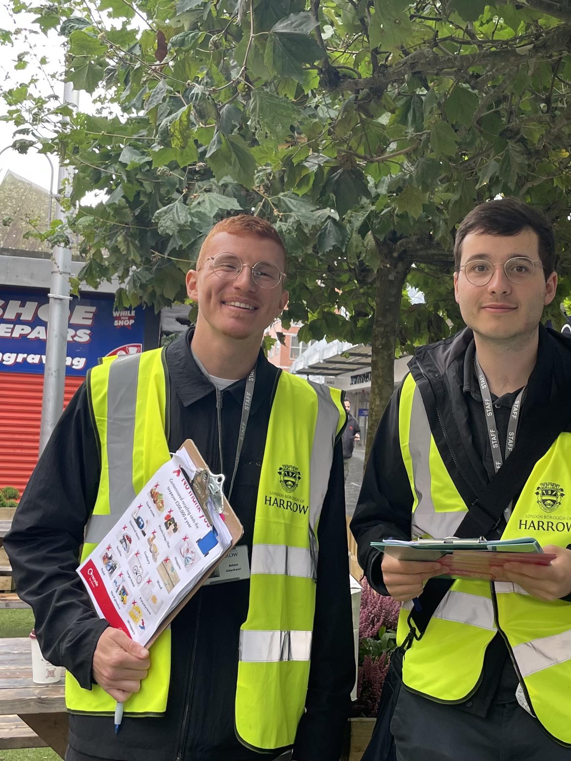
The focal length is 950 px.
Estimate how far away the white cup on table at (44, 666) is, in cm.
351.0
